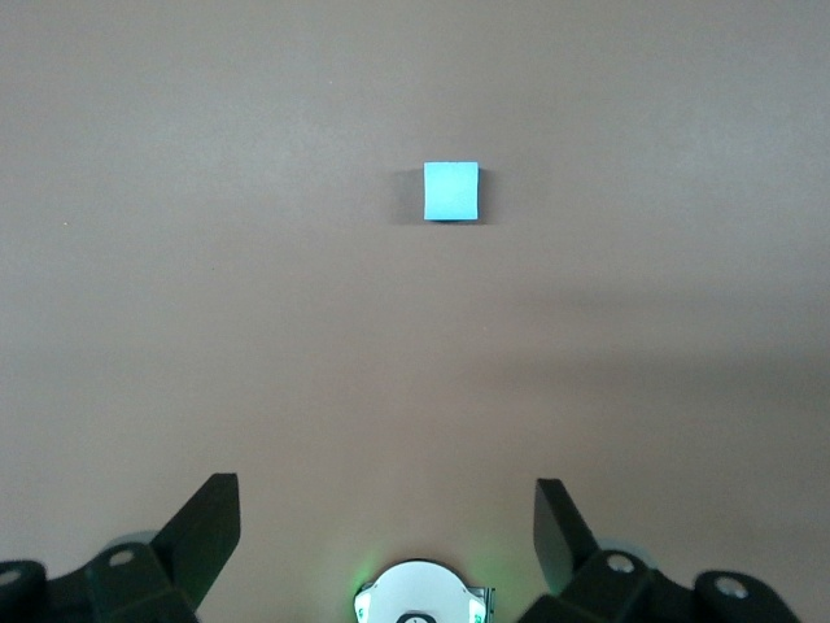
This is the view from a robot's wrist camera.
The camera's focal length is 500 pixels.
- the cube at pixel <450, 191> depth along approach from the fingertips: 15.8 inches
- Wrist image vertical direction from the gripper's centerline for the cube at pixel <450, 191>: up
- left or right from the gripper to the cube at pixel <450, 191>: right
